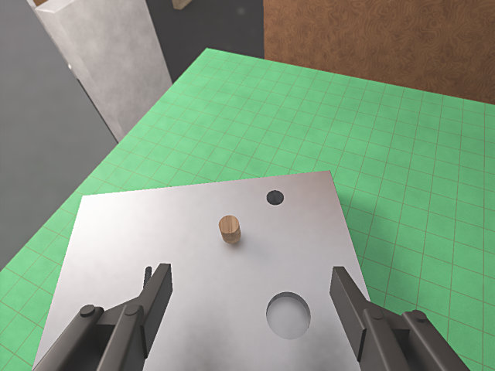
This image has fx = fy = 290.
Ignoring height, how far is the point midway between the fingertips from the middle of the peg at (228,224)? 4.6 centimetres
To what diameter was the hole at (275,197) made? 1.3 centimetres
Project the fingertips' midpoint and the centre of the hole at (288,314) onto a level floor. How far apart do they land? 2.0 centimetres
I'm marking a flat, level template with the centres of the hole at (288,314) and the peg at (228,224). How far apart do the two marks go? 6.1 centimetres
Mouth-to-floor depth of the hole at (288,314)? 1.2 centimetres
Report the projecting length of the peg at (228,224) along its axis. 1.6 centimetres
